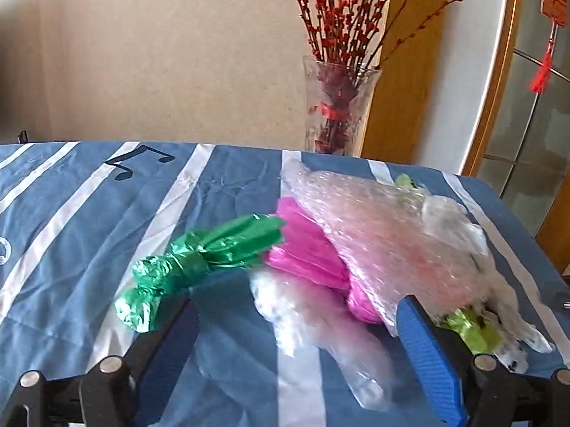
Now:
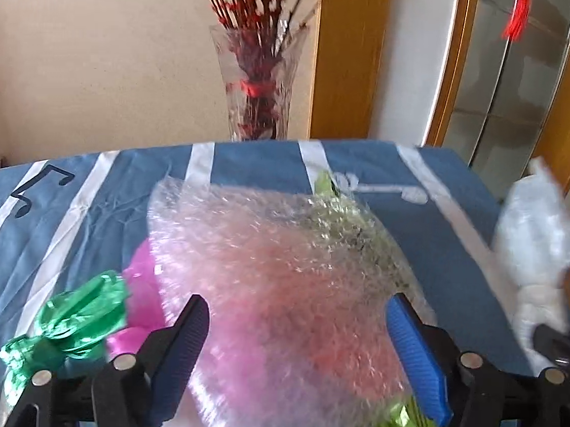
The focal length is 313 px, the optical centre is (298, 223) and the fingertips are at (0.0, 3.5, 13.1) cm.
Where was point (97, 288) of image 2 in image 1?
[245, 223]
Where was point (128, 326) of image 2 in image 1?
[286, 243]
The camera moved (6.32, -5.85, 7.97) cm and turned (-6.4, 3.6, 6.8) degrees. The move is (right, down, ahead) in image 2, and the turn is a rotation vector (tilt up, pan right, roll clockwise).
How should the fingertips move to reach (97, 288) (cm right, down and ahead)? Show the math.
Match in image 1: (245, 223)
Lens distortion: too large to triangulate
Estimated depth ≈ 15.2 cm
Right of the camera ≈ -11.8 cm
Down from the camera ≈ 3.8 cm
Offset = (right, down, depth) - fingertips = (-11.8, 3.8, 15.2) - (0.0, 3.5, 13.1) = (-11.8, 0.3, 2.1) cm
Between the fingers? no
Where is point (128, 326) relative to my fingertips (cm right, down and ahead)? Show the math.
Match in image 1: (286, 243)
Lens distortion: too large to triangulate
Estimated depth ≈ 13.1 cm
Right of the camera ≈ -8.3 cm
Down from the camera ≈ 5.1 cm
Offset = (right, down, depth) - fingertips = (-8.3, 5.1, 13.1) - (0.0, 3.5, 13.1) = (-8.3, 1.6, 0.0) cm
Between the fingers? no
